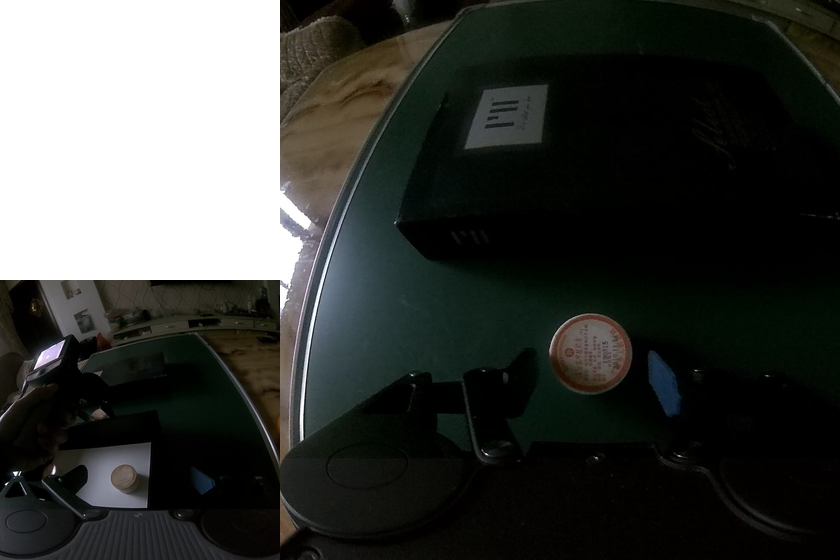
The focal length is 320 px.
depth separation the black box located at [586, 173] to point [690, 31]	15 cm
depth separation point [554, 289] to point [704, 53]	10 cm
depth separation the green mat located at [370, 302] to point [709, 52]	9 cm
